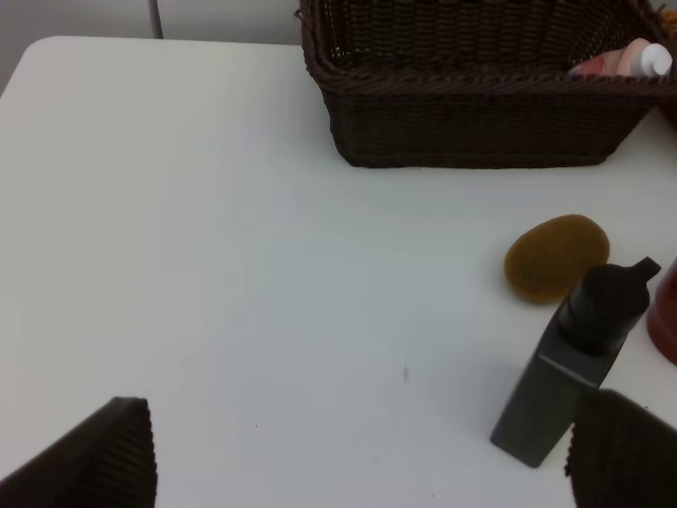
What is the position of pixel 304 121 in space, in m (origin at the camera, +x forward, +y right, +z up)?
(0.655, -0.041, 0.140)

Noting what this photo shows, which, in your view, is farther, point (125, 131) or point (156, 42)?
point (156, 42)

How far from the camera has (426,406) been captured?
449mm

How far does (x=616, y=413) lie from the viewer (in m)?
0.095

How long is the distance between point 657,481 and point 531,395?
0.283 m

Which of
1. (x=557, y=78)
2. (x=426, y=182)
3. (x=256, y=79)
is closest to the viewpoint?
(x=557, y=78)

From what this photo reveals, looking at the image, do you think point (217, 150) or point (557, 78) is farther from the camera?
point (217, 150)

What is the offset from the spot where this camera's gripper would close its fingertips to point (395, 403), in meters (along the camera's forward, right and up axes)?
(0.326, 0.032, -0.072)

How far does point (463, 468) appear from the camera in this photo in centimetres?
42.2

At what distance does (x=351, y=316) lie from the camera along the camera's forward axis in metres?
0.497

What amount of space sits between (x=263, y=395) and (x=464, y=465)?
0.470 feet

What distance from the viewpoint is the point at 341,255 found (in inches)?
21.23

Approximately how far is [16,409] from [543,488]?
1.147 feet

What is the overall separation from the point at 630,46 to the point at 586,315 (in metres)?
0.348

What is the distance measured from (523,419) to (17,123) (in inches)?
21.26

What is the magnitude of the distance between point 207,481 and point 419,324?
0.191 m

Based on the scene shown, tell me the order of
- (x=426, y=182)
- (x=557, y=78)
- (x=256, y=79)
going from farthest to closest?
(x=256, y=79), (x=426, y=182), (x=557, y=78)

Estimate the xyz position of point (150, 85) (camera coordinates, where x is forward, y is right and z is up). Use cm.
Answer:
(68.3, -20.5, 18.3)

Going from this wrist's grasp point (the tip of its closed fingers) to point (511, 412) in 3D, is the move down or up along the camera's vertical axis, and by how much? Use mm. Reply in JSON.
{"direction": "down", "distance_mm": 63}

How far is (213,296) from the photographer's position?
50.5cm

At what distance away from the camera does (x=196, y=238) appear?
21.41 inches

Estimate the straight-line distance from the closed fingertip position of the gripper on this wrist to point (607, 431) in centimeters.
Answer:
4.6

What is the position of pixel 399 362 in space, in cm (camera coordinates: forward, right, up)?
(47.3, 4.0, -7.7)

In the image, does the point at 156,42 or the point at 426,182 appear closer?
the point at 426,182

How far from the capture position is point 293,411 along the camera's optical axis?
0.442 metres

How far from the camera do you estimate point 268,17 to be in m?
0.776

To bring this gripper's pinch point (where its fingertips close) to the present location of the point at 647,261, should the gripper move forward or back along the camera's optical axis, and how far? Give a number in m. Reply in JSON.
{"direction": "forward", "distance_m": 0.225}
